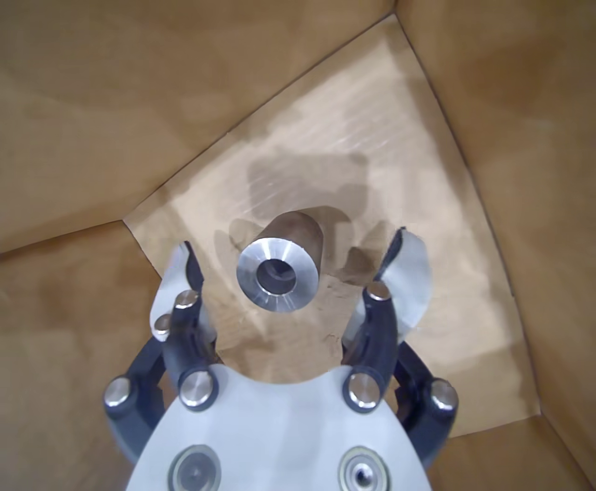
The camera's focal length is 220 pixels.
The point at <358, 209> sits 129mm from the camera.
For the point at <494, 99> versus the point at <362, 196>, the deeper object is the point at <362, 196>.
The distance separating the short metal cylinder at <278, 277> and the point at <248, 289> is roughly 15mm.
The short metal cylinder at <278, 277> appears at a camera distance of 107mm.
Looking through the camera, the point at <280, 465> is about 44mm away.
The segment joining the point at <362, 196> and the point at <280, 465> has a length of 118mm.
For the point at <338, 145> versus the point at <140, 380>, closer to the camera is the point at <140, 380>.
